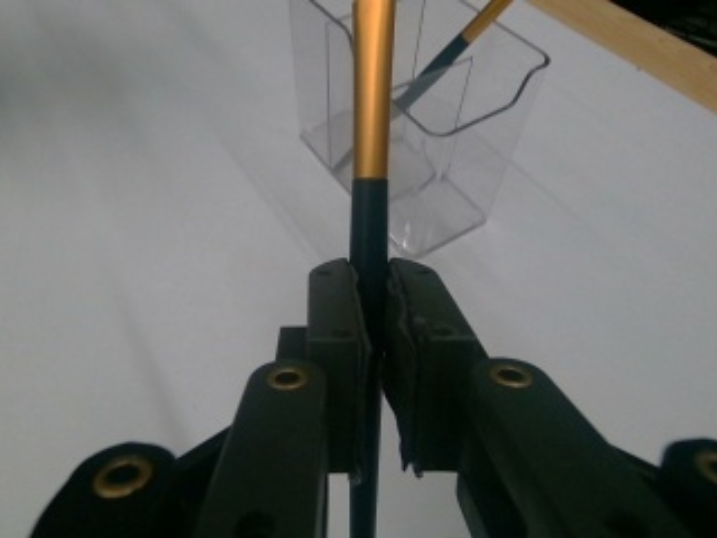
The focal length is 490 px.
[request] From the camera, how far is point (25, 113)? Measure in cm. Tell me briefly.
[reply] The camera sees point (25, 113) at a depth of 32.8 centimetres.
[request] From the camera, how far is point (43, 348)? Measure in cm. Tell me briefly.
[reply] The camera sees point (43, 348) at a depth of 23.0 centimetres.
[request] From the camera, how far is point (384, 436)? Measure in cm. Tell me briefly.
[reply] The camera sees point (384, 436) at a depth of 21.6 centimetres.
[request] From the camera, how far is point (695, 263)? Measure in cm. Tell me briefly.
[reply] The camera sees point (695, 263) at a depth of 28.0 centimetres.
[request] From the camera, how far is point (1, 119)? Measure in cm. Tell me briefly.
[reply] The camera sees point (1, 119) at a depth of 32.3 centimetres.
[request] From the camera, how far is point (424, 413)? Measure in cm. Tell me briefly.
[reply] The camera sees point (424, 413) at a depth of 7.5 centimetres.
